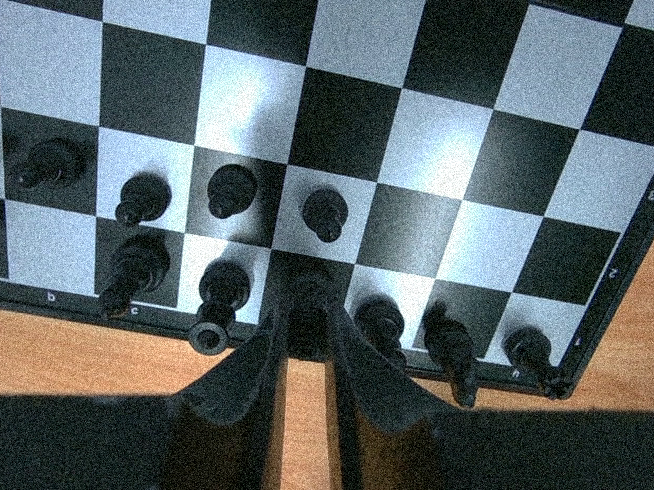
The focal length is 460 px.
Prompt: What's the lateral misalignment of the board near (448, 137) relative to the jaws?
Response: 4.7 centimetres to the right.

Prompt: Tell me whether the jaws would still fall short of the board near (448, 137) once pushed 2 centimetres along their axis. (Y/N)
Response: Y.

